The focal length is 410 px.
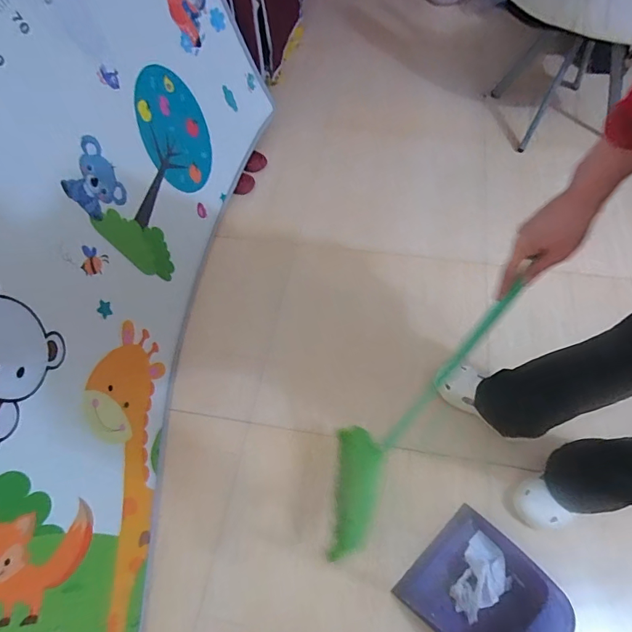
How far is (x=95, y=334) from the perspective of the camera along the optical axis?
91.9 cm

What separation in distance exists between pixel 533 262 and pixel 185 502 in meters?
0.894

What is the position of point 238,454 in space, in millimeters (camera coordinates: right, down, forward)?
(-195, 350, 1032)

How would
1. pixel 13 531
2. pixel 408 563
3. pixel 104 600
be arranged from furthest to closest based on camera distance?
1. pixel 408 563
2. pixel 104 600
3. pixel 13 531

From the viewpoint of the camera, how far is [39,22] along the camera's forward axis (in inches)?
32.04

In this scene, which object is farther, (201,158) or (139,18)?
(201,158)

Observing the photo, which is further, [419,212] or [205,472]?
[419,212]

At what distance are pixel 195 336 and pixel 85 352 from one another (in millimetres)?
364

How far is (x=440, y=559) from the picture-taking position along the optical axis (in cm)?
86.9

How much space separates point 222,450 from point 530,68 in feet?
5.965

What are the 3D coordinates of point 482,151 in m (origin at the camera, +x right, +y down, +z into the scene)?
(0.676, -0.670, 1.691)

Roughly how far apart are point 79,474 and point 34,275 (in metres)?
0.393

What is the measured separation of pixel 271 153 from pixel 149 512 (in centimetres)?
130.5

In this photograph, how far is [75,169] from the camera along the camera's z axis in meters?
0.917

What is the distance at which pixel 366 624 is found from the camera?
814 mm

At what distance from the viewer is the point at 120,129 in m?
1.057

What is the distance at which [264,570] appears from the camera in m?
0.891

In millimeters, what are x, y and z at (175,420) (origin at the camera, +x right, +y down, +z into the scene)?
(-371, 276, 1078)

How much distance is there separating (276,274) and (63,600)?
3.117 ft

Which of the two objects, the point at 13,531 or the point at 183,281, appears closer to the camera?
the point at 13,531

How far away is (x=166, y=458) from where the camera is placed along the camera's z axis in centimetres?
102.5

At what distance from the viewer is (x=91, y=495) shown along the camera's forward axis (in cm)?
80.5

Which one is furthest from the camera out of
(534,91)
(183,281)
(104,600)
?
(534,91)
